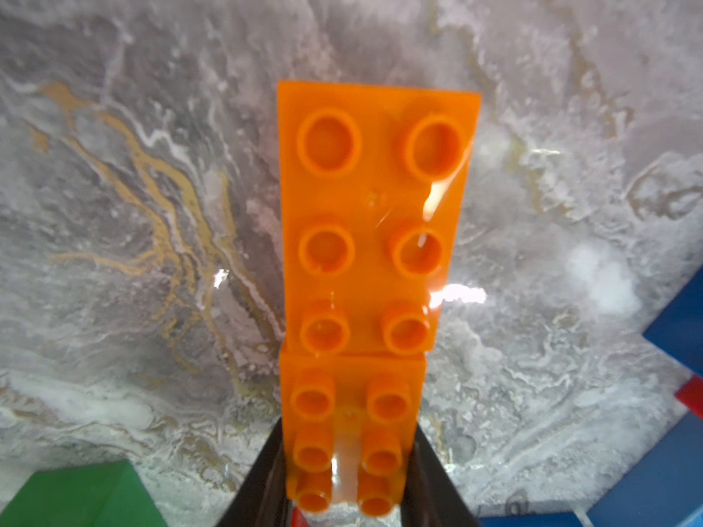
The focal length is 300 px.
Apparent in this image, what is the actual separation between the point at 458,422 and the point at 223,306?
86 millimetres

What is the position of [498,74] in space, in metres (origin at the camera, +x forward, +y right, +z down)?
(0.062, 0.031, -0.037)

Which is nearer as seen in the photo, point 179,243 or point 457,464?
point 179,243

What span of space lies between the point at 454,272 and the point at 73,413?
4.68 inches

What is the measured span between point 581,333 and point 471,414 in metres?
0.043

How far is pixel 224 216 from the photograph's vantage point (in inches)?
2.71

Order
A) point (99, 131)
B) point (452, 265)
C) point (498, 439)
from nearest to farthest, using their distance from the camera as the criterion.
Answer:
1. point (99, 131)
2. point (452, 265)
3. point (498, 439)

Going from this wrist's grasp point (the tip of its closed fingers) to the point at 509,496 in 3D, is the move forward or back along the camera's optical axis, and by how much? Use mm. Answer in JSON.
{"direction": "forward", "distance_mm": 30}

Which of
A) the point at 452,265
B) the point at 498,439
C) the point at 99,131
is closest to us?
the point at 99,131

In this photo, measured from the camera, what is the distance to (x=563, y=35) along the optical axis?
0.199ft

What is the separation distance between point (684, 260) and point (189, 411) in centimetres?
15.2

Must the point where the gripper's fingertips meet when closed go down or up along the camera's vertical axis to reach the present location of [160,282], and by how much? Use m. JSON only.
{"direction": "up", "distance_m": 0.045}

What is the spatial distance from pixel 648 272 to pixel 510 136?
2.38 inches

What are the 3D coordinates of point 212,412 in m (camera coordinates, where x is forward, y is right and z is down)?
(0.093, -0.044, 0.044)

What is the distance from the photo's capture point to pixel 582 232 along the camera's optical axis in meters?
0.079

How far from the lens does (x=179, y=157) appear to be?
0.063 metres

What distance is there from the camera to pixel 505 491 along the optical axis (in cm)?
12.4

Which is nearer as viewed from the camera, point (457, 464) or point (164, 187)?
point (164, 187)

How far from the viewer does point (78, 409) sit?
0.088m

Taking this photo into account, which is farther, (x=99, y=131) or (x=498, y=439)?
(x=498, y=439)

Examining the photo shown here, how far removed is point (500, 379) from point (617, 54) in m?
0.085

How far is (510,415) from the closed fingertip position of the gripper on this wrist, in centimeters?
5.8

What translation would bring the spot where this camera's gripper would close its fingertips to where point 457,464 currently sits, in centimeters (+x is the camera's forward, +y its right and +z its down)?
(1.8, 4.2, 2.3)

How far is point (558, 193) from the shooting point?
74 millimetres

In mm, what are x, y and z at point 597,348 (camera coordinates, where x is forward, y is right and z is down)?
(96, 79, 25)

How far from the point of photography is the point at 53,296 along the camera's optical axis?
0.239ft

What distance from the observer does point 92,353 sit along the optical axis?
0.264 ft
